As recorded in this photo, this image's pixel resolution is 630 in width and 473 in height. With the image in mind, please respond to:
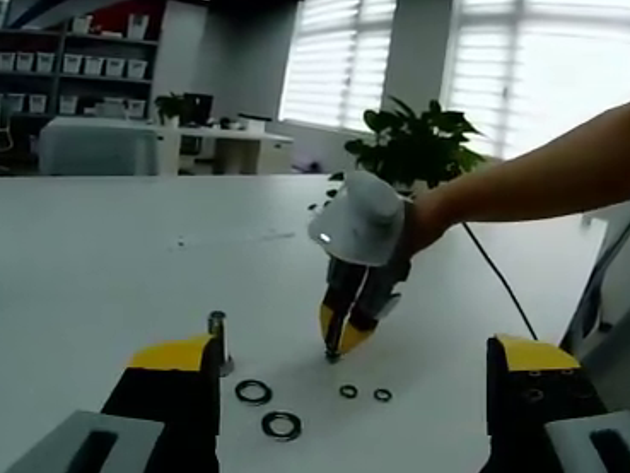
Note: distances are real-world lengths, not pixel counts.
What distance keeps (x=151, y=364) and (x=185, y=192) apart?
3.303 feet

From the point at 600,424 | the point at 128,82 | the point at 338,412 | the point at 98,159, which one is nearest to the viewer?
the point at 600,424

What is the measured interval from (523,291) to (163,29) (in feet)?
16.999

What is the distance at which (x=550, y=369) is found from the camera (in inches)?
3.13

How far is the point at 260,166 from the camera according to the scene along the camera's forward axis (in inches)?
121.73

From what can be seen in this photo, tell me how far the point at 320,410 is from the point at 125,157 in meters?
1.210

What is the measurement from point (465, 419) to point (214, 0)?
18.877 ft

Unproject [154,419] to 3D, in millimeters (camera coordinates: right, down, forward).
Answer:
(-38, 45, 72)

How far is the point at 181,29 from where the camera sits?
4.238m

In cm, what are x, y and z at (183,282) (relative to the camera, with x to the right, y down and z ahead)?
(-19.8, 7.3, 51.8)

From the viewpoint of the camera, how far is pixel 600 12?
4.990 feet

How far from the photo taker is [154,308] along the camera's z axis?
0.436 meters

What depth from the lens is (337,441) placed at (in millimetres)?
286

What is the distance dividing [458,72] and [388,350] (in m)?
2.730

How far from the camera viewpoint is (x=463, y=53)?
2.433 meters

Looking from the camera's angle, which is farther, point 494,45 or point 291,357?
point 494,45

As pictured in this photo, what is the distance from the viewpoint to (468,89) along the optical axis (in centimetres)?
245.6

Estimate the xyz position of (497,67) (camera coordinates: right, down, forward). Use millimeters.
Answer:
(1373, -1240, 2238)

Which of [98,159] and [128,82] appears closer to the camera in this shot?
[98,159]

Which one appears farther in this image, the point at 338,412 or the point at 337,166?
the point at 337,166

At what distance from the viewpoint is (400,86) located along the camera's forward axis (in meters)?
2.908

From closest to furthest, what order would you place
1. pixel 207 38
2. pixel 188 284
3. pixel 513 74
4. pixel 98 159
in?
pixel 188 284 < pixel 98 159 < pixel 513 74 < pixel 207 38

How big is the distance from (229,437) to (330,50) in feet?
13.326
